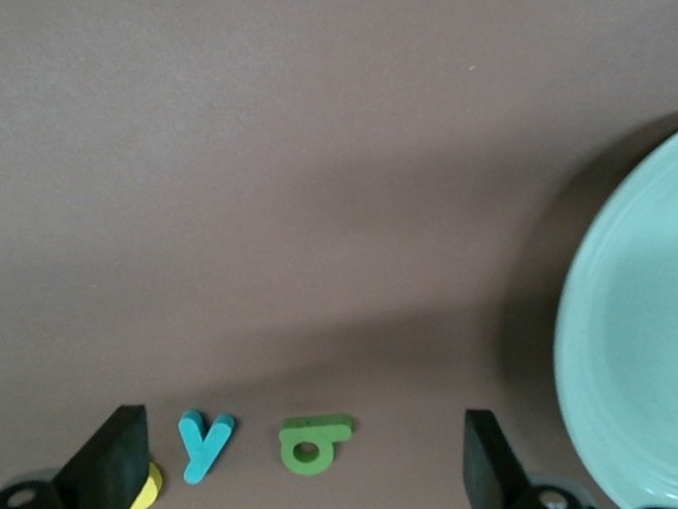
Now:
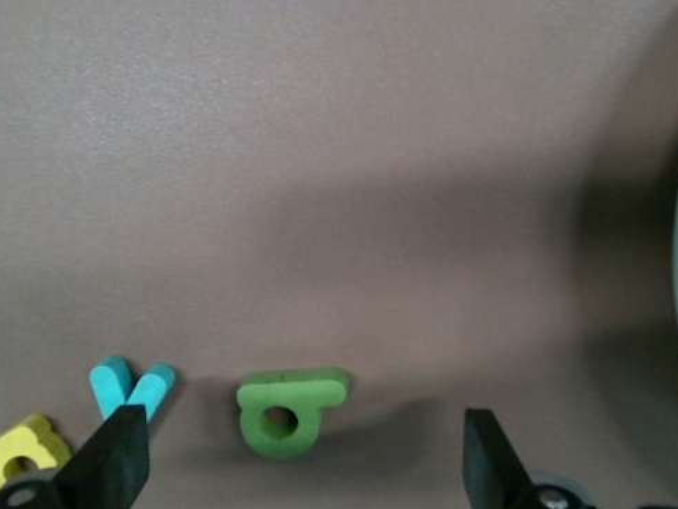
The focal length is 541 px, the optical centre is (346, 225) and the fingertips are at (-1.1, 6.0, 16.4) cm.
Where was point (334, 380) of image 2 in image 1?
[343, 423]
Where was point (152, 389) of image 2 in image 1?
[219, 434]
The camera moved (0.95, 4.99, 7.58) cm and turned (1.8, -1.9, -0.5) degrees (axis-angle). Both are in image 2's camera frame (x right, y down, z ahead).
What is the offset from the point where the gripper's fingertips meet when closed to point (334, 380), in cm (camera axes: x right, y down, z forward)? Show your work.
In image 1: (343, 423)
Lens distortion: small
With the camera's turn undone = (343, 423) rotated by (-1.8, 1.9, 0.5) degrees = (359, 443)
Disparity in y = 443 - 380 = 63 px
Pixels from centre = 443 - 225 = 218 px
Depth = (focal length · move down - pixels from centre · move ahead) / disparity = (541 · 4.99 - 218 · 7.58) / 63 = (2699.59 - 1652.44) / 63 = 1047.15 / 63 = 16.6 cm
Right of the camera = (x - centre x) · depth / focal length = (334 - 346) · 16.6 / 541 = -0.4 cm
Down from the camera = (y - centre y) · depth / focal length = (380 - 225) · 16.6 / 541 = 4.8 cm
Offset = (right, down, depth) - fingertips = (-0.4, 4.8, 16.6) - (-1.1, 6.0, 16.4) = (0.7, -1.2, 0.2) cm
Between the fingers? maybe
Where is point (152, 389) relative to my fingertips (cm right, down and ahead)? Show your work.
In image 1: (219, 434)
Lens distortion: small
With the camera's turn undone = (219, 434) rotated by (-1.8, 1.9, 0.5) degrees = (234, 451)
Disparity in x = 234 - 152 = 82 px
Pixels from centre = 234 - 346 = -112 px
Depth = (focal length · move right - pixels from centre · move ahead) / disparity = (541 · 0.95 - (-112) · 7.58) / 82 = (513.95 - (-848.96)) / 82 = 1362.91 / 82 = 16.6 cm
Right of the camera = (x - centre x) · depth / focal length = (152 - 346) · 16.6 / 541 = -6.0 cm
Down from the camera = (y - centre y) · depth / focal length = (389 - 225) · 16.6 / 541 = 5.0 cm
Offset = (right, down, depth) - fingertips = (-6.0, 5.0, 16.6) - (-1.1, 6.0, 16.4) = (-4.9, -1.0, 0.2) cm
Between the fingers? maybe
